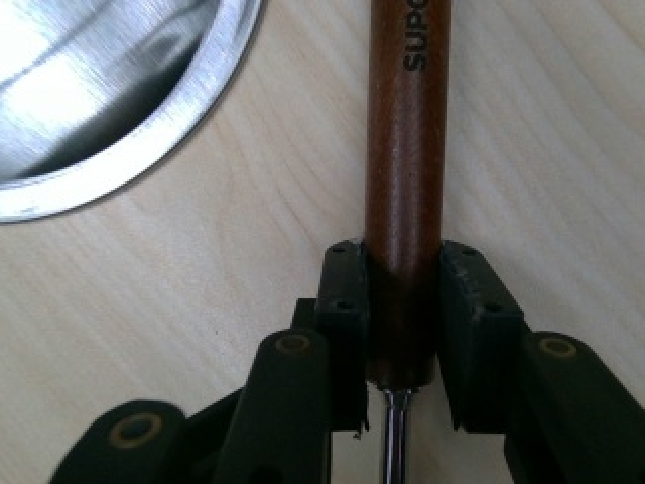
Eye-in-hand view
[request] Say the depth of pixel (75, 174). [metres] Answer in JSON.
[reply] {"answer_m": 0.113}
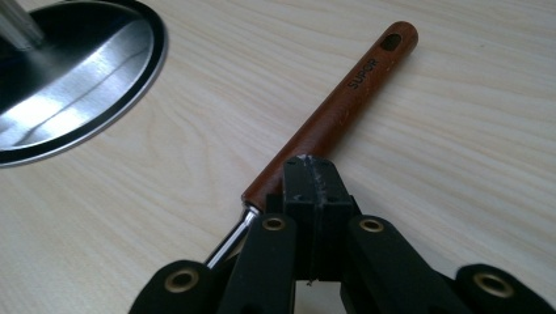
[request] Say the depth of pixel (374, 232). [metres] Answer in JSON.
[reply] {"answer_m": 0.066}
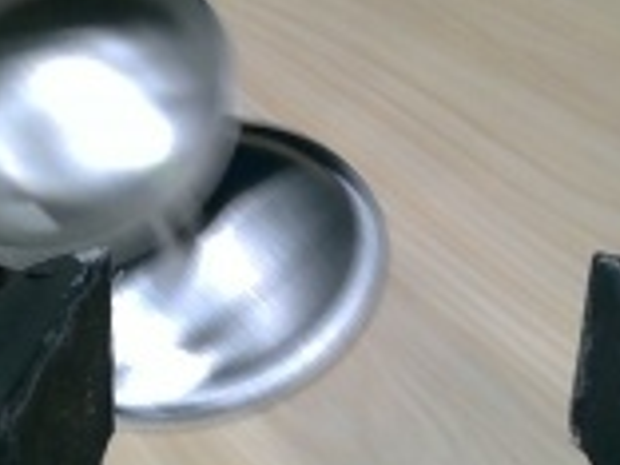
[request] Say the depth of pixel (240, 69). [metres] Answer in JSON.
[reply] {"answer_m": 0.391}
